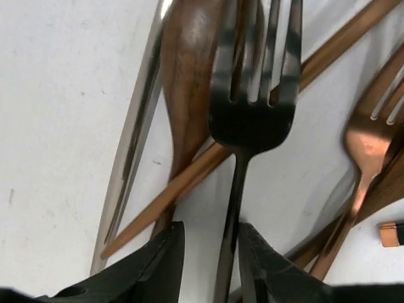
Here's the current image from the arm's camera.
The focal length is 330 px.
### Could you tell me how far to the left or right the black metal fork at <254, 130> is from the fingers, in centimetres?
1.7 centimetres right

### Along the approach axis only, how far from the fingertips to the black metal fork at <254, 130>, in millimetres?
7 millimetres

